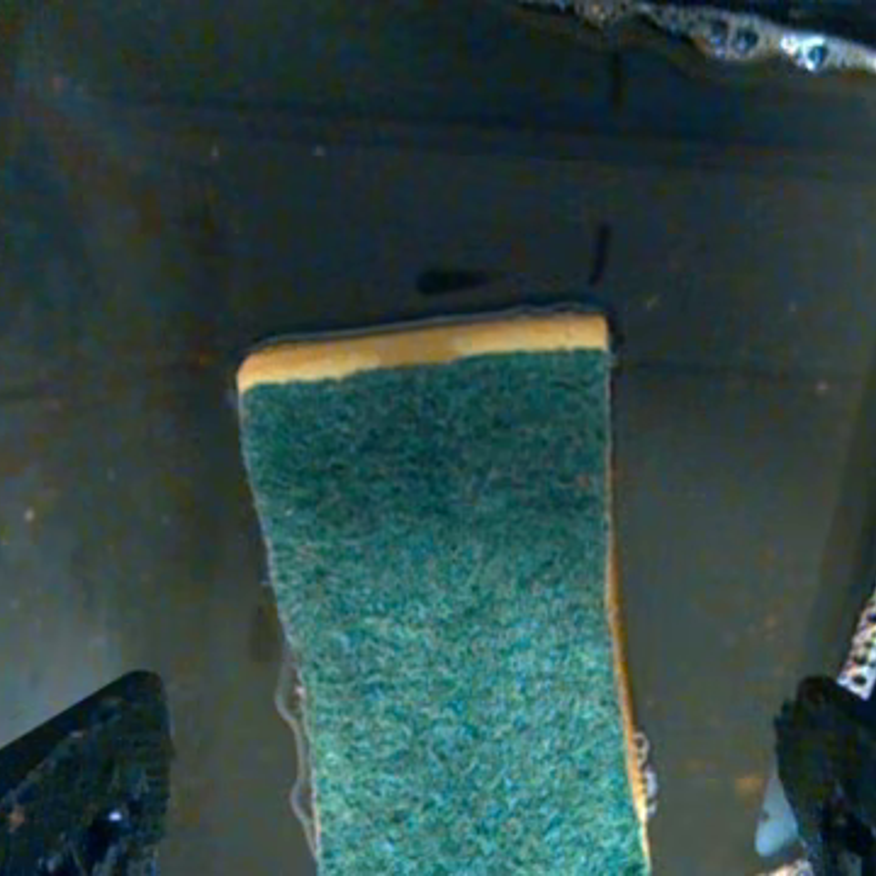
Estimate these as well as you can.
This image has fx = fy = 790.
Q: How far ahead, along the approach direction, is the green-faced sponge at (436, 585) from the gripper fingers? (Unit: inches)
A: 1.0 inches
